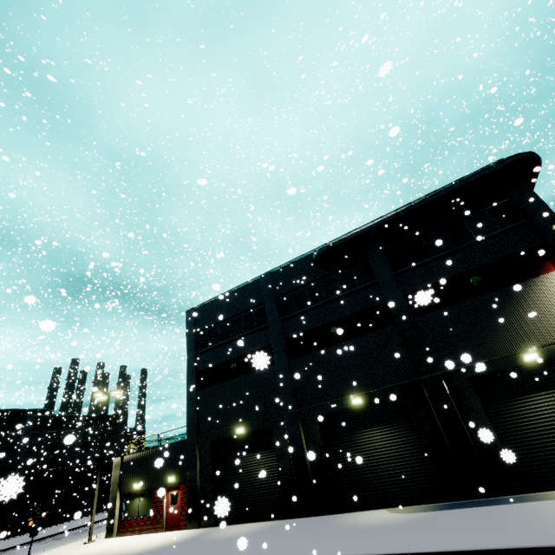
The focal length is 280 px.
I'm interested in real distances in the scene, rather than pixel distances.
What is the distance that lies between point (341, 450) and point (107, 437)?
57586 millimetres

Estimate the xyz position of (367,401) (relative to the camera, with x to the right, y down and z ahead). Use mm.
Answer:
(4831, 6699, 14938)

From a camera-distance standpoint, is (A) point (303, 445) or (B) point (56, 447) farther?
(B) point (56, 447)

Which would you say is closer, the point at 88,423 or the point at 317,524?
the point at 317,524

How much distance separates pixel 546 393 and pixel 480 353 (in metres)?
2.64

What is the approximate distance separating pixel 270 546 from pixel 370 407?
7.64 m

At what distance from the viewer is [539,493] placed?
1050 cm

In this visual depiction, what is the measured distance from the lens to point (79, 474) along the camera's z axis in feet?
156

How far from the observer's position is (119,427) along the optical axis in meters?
56.3

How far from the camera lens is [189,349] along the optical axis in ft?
74.7

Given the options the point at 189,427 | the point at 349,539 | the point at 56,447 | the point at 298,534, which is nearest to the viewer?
the point at 349,539

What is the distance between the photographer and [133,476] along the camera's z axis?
20969 mm

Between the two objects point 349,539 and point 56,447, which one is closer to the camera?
point 349,539

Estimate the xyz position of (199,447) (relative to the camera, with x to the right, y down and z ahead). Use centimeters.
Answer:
(-539, 1170, 1905)

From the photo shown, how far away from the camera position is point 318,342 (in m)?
17.6

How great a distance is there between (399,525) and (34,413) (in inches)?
2340

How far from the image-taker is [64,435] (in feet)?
158

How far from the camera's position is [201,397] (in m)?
20.6

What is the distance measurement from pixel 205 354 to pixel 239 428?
6.37 metres

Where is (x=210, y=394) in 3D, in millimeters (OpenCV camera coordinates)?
(-4912, 8524, 20281)

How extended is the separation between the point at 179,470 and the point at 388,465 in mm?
14023

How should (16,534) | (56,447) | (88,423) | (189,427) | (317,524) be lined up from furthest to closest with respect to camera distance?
(88,423), (56,447), (16,534), (189,427), (317,524)

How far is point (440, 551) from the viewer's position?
25.1 feet
